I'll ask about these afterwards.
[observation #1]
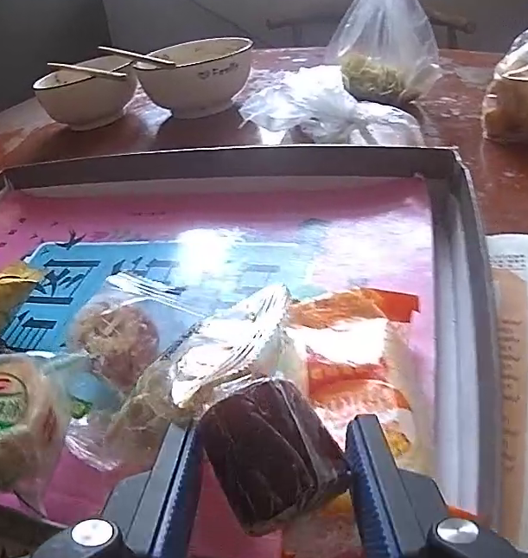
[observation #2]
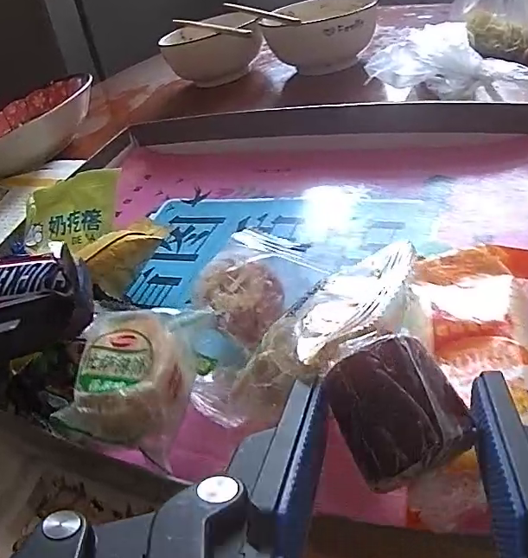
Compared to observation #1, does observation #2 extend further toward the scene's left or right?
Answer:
left
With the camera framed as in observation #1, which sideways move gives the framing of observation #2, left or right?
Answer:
left
